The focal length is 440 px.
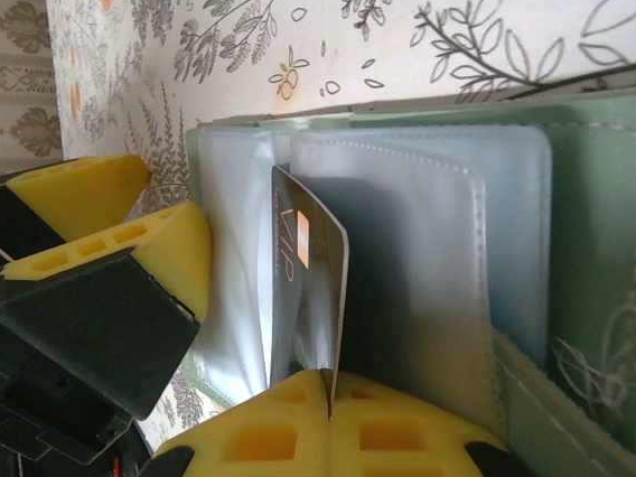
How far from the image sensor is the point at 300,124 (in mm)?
107

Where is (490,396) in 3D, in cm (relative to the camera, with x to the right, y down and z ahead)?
(2.8, 2.5, 7.0)

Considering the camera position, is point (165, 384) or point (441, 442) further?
point (165, 384)

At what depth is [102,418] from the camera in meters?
0.146

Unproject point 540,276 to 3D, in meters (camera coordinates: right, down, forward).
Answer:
(0.032, 0.005, 0.062)

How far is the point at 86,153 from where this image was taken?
0.407 meters

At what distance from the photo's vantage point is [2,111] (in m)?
0.588

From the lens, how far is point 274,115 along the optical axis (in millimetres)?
122

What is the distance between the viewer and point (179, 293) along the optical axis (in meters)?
0.139

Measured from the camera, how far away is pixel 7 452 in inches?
13.55

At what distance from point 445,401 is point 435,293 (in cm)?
2.0

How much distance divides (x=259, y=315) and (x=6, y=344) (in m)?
0.068

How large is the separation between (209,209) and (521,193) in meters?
0.117

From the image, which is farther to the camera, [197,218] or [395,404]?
[197,218]

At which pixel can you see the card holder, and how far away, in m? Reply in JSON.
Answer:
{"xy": [611, 240], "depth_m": 0.055}

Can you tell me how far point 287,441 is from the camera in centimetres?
7.2

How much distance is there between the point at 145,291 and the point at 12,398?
4.7cm

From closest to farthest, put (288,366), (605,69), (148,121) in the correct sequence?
(605,69), (288,366), (148,121)
